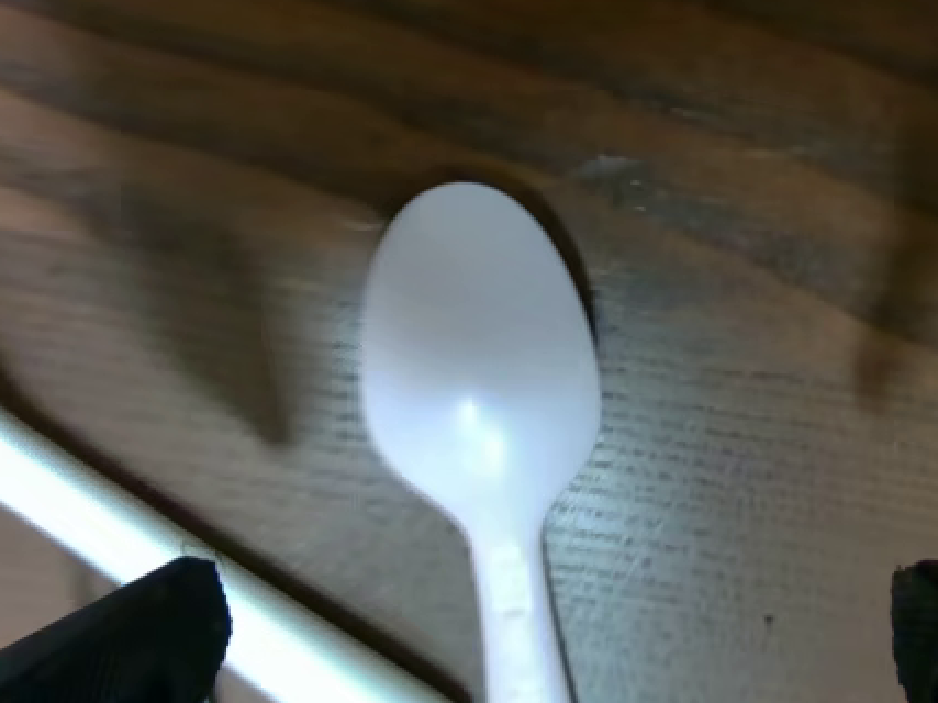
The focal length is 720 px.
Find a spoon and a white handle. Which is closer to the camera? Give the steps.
Spoon: pixel (482, 387), depth ≈ 9.9 cm
White handle: pixel (526, 673), depth ≈ 13.7 cm
Depths: 9.9 < 13.7
Answer: spoon
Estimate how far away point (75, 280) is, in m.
0.10
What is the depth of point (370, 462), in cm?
11.5
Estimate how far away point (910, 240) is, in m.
0.10
